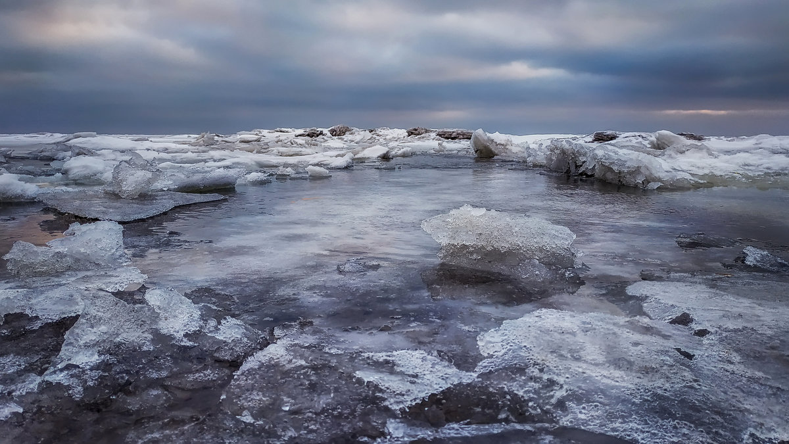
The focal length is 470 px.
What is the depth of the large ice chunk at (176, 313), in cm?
166.1
